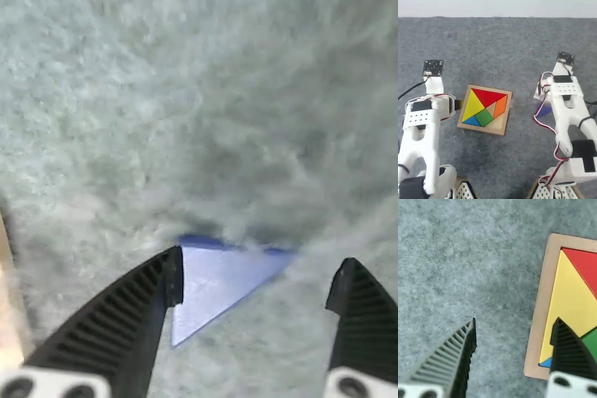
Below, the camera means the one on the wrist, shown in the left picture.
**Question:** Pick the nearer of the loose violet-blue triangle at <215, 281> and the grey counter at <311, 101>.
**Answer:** The closer one is the grey counter.

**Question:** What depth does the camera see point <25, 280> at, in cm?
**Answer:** Somewhere near 16.8 centimeters.

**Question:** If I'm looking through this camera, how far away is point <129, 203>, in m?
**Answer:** Its depth is about 0.152 meters.

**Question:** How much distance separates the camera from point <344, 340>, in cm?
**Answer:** It's 8.7 centimeters away.

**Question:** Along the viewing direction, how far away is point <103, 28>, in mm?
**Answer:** It's 137 millimeters away.

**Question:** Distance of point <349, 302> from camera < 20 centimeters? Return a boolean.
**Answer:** true

